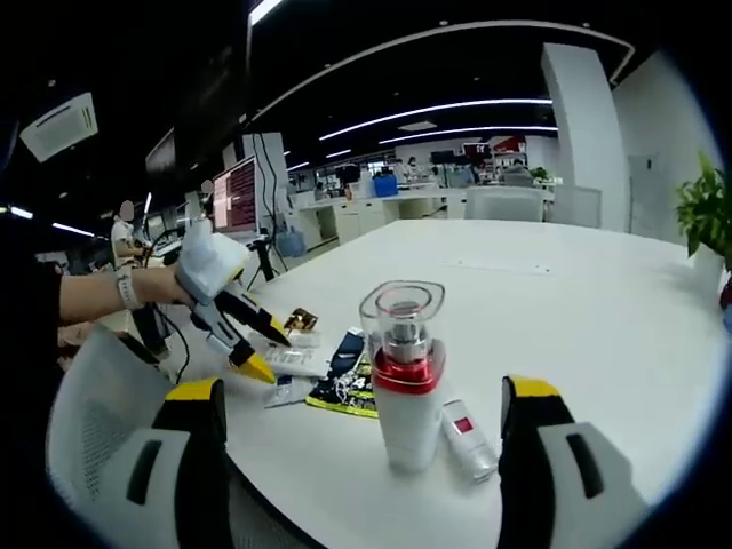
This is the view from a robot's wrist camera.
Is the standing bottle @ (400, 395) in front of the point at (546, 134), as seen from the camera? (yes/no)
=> yes
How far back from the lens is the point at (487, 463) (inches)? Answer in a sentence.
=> The z-distance from the camera to the point at (487, 463) is 4.7 inches.
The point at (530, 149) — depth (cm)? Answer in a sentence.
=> In this image, the depth of the point at (530, 149) is roughly 389.8 centimetres.
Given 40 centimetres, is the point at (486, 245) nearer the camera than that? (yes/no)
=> no
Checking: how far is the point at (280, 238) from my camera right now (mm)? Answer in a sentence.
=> The range from the camera to the point at (280, 238) is 3632 millimetres.
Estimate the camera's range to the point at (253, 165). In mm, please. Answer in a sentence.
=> The estimated depth of the point at (253, 165) from the camera is 574 millimetres.
